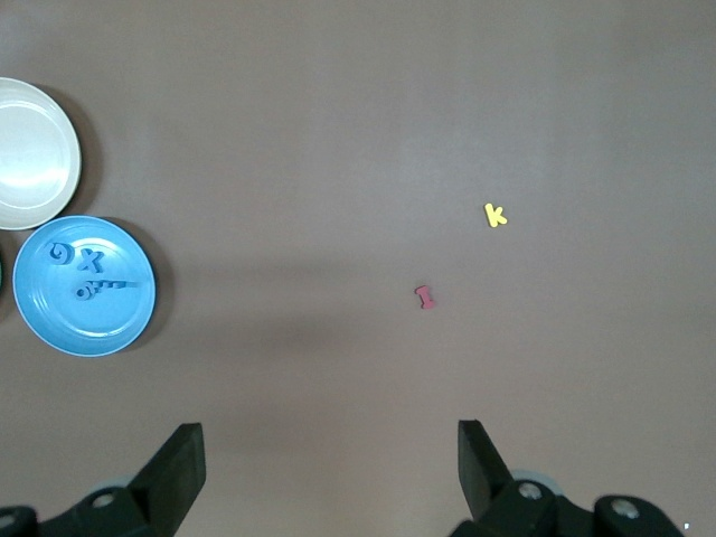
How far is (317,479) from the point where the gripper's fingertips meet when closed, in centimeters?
55.4

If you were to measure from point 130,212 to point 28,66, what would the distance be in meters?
0.234

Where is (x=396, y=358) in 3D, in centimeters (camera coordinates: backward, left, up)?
(-62.5, -5.2, -12.7)

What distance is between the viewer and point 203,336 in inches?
24.67

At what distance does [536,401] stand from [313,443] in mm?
334

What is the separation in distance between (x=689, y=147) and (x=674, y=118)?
0.045 meters

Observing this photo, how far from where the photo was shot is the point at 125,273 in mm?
610

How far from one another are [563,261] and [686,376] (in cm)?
25.2

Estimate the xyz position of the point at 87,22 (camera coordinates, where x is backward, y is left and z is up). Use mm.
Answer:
(-575, 366, 332)

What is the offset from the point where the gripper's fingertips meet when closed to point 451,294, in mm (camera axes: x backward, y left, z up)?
(-447, -139, 25)

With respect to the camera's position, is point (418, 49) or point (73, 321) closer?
point (418, 49)

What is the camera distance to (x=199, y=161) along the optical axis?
596 mm

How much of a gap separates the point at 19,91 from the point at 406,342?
2.063 feet

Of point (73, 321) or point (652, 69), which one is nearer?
point (652, 69)

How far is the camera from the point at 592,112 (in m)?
0.576

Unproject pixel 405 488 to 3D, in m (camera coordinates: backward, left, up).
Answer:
(-0.651, -0.068, -0.330)

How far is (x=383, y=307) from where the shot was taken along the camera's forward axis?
0.616m

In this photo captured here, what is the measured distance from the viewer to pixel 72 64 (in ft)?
1.911

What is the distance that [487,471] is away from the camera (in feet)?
0.377

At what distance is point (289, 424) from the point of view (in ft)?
2.104

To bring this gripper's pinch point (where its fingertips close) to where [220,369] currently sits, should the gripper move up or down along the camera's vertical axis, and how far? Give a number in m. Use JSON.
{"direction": "down", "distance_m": 0.086}

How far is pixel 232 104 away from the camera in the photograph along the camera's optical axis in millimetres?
585

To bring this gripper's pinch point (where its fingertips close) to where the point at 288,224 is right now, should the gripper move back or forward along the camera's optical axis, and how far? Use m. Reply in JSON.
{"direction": "forward", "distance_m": 0.440}

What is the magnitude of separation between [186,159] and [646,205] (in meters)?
0.637
